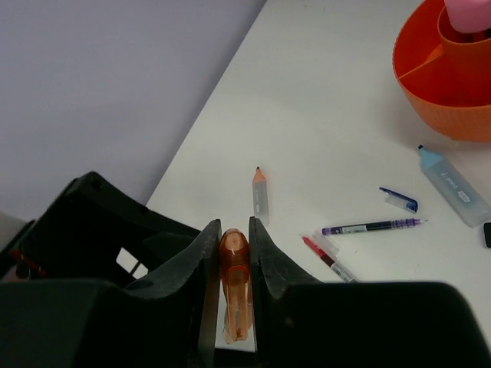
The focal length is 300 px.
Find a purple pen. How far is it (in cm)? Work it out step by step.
Pixel: (411, 222)
Edges: (321, 231), (425, 222)
Apparent span = √((425 − 321)² + (231 − 222)²) = 104 px
True span ≈ 11.9 cm
Depth = focal length × true span / apparent span = 300 × 11.9 / 104 = 34.3 cm
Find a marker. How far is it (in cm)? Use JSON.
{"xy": [330, 260], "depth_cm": 37.5}
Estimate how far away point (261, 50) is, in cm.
60.4
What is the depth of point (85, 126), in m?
0.597
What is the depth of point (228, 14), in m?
0.641
